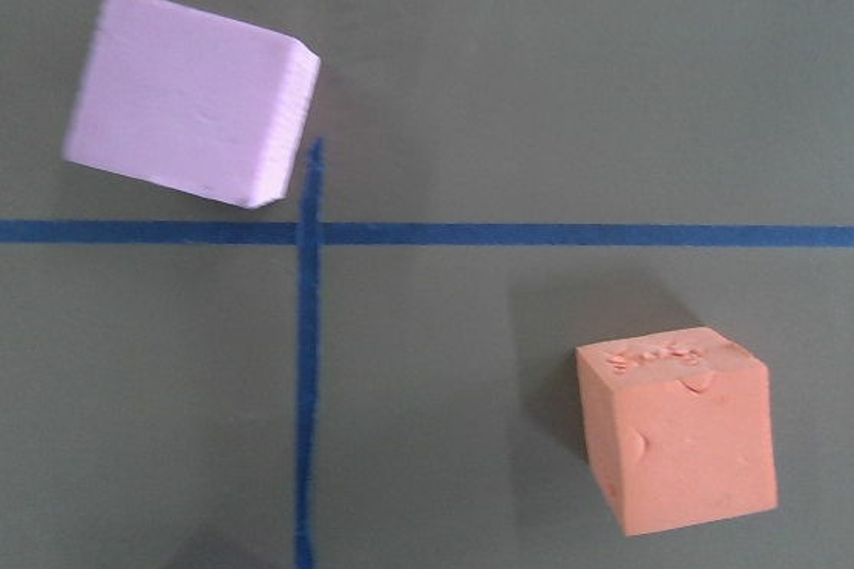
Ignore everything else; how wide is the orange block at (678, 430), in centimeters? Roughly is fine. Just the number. 8
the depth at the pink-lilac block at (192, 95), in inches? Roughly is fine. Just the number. 9
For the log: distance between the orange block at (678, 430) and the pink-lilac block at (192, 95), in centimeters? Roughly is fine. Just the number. 21
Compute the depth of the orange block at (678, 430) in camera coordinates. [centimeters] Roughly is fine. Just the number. 26
